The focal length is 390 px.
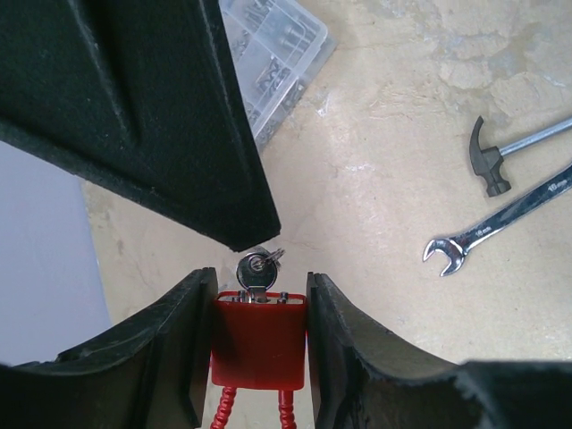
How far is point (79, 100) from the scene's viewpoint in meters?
0.074

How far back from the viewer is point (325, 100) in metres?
0.400

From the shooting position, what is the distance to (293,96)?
1.324 feet

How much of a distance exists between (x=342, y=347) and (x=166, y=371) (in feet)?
0.119

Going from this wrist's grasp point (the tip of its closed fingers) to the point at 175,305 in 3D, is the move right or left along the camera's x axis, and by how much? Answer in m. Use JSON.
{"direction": "left", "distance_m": 0.020}

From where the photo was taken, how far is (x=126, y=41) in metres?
0.075

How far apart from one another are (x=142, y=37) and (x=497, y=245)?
0.323 meters

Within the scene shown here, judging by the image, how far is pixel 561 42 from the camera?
0.963ft

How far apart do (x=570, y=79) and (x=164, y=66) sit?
0.329 metres

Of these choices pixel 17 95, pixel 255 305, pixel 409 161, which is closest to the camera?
pixel 17 95

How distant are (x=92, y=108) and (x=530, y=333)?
1.153 ft

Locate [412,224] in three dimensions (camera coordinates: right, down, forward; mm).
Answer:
(117, 10, 356)

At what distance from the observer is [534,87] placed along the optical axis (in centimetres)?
30.3

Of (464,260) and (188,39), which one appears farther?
(464,260)

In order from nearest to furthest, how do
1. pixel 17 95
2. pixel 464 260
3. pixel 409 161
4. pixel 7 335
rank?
pixel 17 95 < pixel 464 260 < pixel 409 161 < pixel 7 335

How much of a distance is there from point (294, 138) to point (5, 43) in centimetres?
36.1

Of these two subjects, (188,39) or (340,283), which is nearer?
(188,39)

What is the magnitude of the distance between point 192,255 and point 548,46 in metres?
0.432

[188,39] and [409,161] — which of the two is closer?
[188,39]

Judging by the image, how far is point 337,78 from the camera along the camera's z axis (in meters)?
0.393

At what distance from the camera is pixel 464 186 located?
0.332 meters

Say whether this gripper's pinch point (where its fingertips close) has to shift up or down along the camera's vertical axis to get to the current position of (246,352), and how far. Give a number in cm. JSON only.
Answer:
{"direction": "down", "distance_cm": 2.1}

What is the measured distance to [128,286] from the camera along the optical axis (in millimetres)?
586

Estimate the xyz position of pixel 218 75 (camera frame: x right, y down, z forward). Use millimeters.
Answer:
(-14, -29, 80)

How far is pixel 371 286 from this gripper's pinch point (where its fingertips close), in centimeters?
25.2

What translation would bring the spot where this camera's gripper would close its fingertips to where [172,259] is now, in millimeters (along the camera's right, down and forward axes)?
(-147, 37, 381)

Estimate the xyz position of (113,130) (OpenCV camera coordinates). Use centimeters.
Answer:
(-3.5, -1.7, 7.7)
